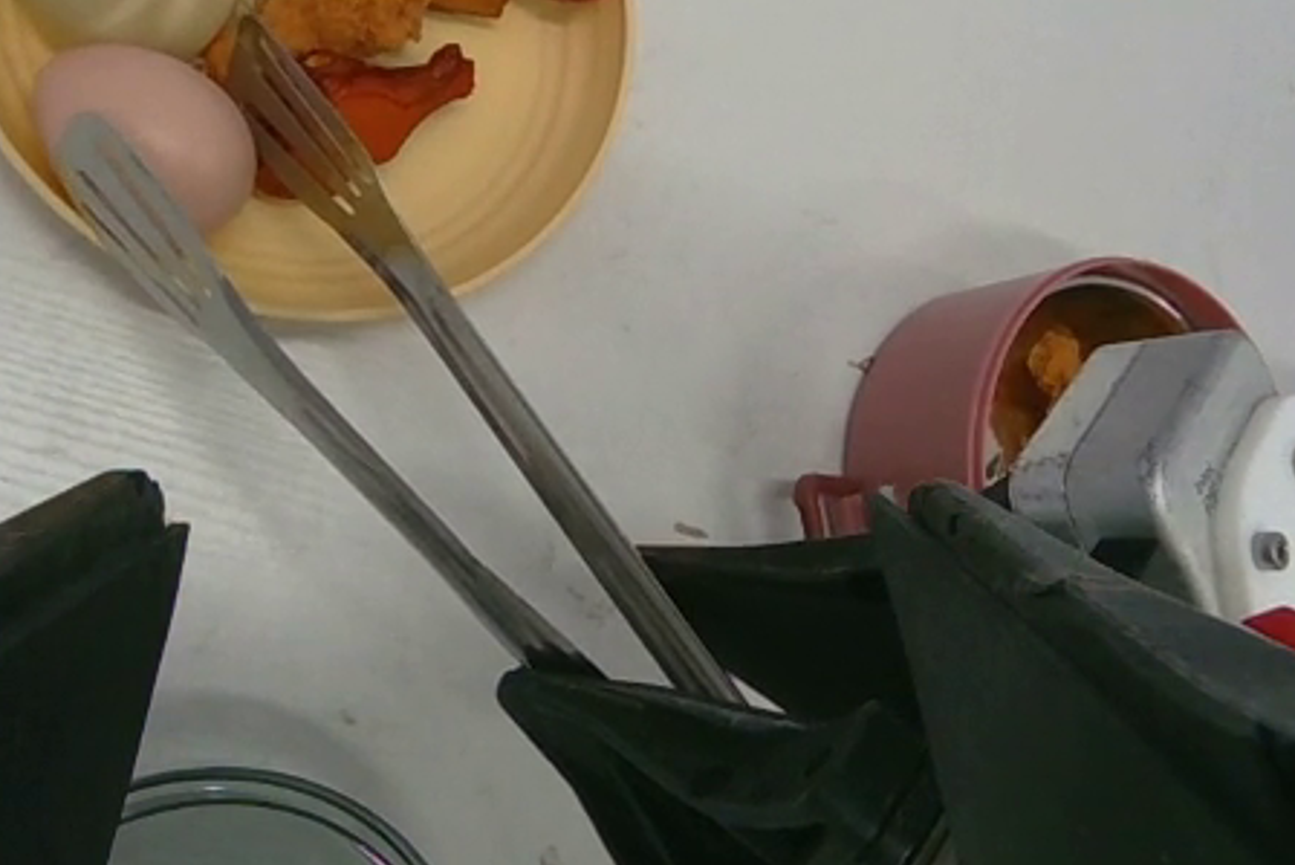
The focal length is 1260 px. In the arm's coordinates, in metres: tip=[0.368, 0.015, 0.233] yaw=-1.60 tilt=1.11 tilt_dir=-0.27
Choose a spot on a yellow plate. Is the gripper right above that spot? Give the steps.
Yellow plate: at (492, 172)
Going straight down, the gripper lands at: (222, 544)
Offset right in the picture ≈ 0.074 m
Offset up in the picture ≈ 0.116 m
Picture right, in the arm's axes = (cos(yaw), sin(yaw)) = (cos(-1.60), sin(-1.60)) = (-0.029, -1.000)
Picture up, in the arm's axes = (-sin(yaw), cos(yaw)) = (1.000, -0.029)
Move = offset right × picture right + offset up × picture up = 0.074 × (-0.029, -1.000) + 0.116 × (1.000, -0.029) = (0.114, -0.077) m
New position = tip + move = (0.368, 0.015) + (0.114, -0.077) = (0.482, -0.062) m
Distance to move = √(0.114² + (-0.077)²) = 0.138 m
Lined up (within 0.02 m)? 0.138 ≥ 0.02, so no
